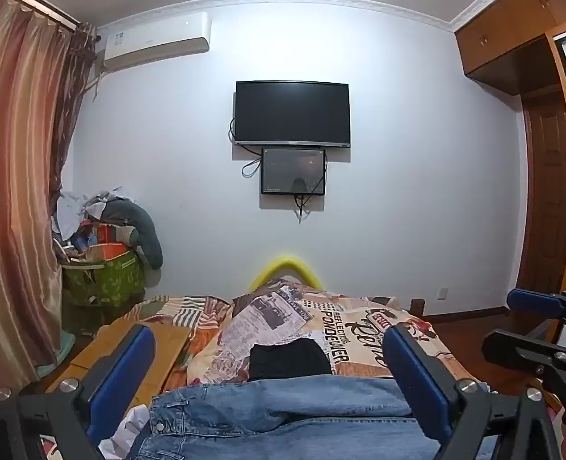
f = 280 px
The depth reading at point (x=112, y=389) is 7 centimeters.
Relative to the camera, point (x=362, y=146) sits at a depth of 173 centimeters.
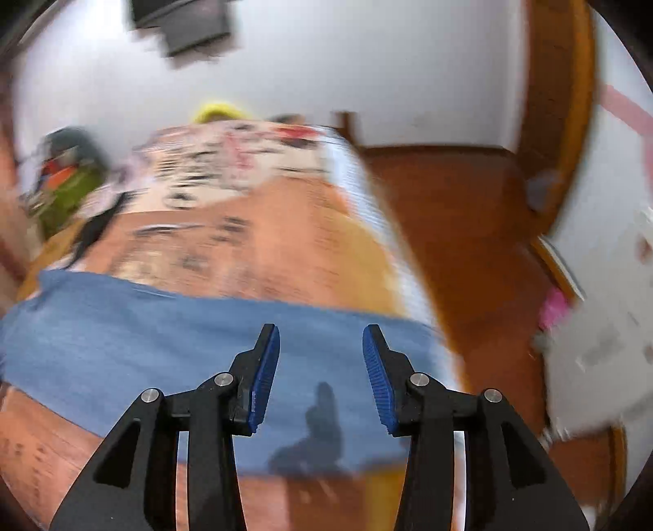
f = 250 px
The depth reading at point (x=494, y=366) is 64 centimeters.
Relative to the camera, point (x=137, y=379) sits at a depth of 17 centimeters.
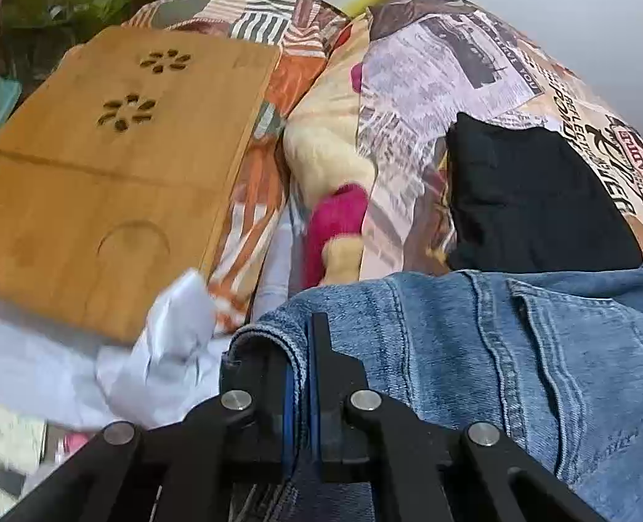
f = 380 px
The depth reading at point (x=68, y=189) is 32 centimeters.
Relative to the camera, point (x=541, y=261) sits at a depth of 33 centimeters.
